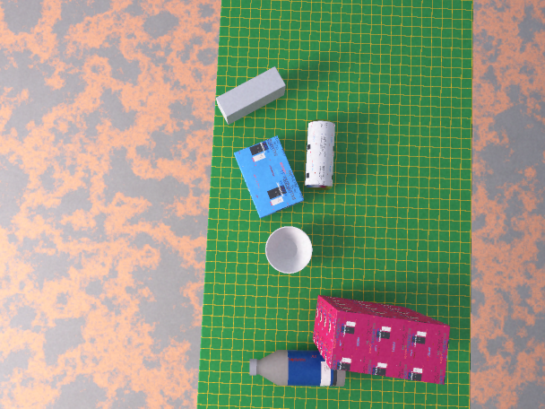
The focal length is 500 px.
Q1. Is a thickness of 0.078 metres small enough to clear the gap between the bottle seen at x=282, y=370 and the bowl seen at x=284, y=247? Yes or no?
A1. yes

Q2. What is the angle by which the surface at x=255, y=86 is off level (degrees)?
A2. 0

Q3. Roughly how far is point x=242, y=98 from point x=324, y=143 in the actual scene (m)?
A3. 0.181

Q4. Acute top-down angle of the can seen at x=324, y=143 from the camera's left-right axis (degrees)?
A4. 87

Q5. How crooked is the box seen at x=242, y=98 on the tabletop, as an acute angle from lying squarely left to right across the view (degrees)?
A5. 29

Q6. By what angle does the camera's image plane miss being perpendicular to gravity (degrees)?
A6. 5

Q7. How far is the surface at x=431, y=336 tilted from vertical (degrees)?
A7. 90

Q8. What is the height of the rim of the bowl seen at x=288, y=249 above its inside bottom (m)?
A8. 0.044

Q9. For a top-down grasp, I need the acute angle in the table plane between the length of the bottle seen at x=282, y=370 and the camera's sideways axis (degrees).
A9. 1

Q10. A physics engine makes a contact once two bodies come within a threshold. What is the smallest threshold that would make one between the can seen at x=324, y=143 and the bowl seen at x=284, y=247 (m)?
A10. 0.083

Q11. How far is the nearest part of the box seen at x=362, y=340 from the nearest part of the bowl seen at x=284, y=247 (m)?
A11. 0.063

